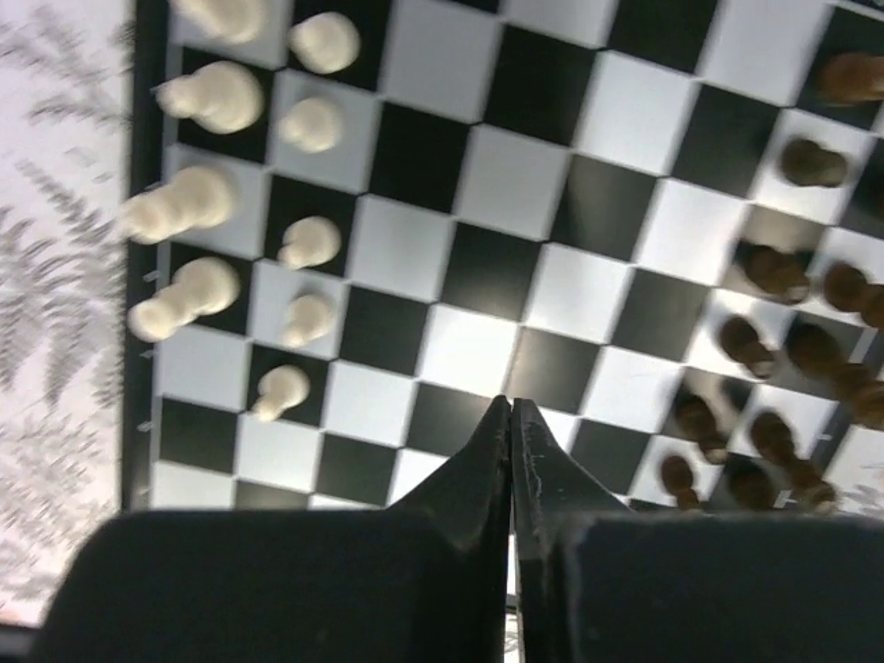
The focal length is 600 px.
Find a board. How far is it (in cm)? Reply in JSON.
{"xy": [547, 183], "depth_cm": 20.0}
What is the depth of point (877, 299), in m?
0.186
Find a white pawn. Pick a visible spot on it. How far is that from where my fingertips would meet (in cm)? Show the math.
Where the fingertips would meet: pixel (514, 412), depth ≈ 14.9 cm
White pawn: pixel (311, 247), depth ≈ 19.9 cm
Forward = object depth − fingertip depth = 19.9 − 14.9 = 5.0 cm
Right of the fingertips ≈ -6.8 cm
Down from the fingertips ≈ -4.8 cm
Total distance = √(forward² + right² + down²) = √(5.0² + (-6.8)² + (-4.8)²) = 9.7 cm
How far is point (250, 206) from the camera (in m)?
0.200
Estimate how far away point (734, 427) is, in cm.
23.7
